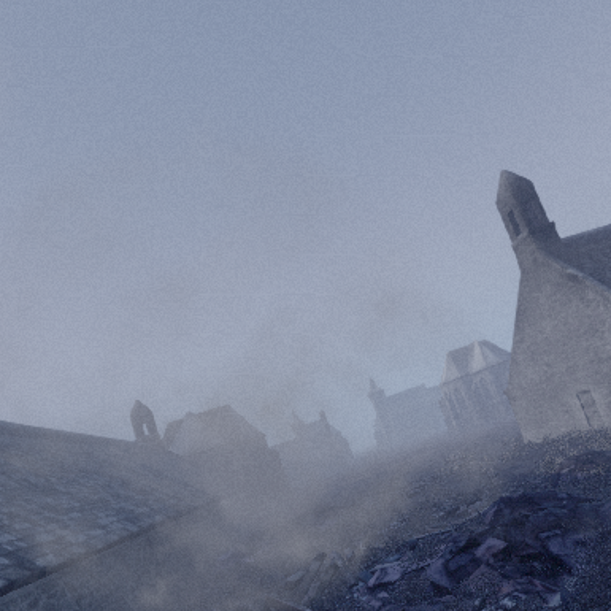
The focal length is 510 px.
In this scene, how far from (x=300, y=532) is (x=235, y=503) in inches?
652

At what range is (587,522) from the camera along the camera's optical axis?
833 cm

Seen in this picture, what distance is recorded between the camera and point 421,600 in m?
8.18

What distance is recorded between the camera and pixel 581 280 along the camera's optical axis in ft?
65.4

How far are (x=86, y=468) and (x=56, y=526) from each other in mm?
9726

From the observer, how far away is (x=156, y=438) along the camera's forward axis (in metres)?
44.6

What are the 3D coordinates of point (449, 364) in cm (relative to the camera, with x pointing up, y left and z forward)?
(-948, -2288, 7712)

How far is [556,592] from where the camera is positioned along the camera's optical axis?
6.62 metres

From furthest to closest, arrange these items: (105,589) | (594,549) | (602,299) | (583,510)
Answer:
(602,299) > (105,589) > (583,510) > (594,549)

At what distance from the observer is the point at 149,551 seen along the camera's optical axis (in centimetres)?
1482

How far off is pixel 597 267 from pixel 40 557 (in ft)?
70.9

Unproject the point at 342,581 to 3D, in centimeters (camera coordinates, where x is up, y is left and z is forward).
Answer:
(-650, -88, 1116)

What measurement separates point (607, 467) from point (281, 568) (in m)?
9.87

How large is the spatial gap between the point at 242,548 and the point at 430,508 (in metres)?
11.1

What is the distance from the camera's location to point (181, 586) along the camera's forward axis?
16.6 m

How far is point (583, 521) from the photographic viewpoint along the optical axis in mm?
8368

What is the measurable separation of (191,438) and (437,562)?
46.0m

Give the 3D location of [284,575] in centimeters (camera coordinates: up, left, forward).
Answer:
(-830, 59, 1475)

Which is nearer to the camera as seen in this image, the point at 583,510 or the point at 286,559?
the point at 583,510

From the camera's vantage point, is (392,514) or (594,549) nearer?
(594,549)

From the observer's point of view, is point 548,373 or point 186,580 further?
point 548,373

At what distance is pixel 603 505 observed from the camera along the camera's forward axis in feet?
29.0

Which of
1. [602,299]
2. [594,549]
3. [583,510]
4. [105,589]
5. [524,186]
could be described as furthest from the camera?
[524,186]
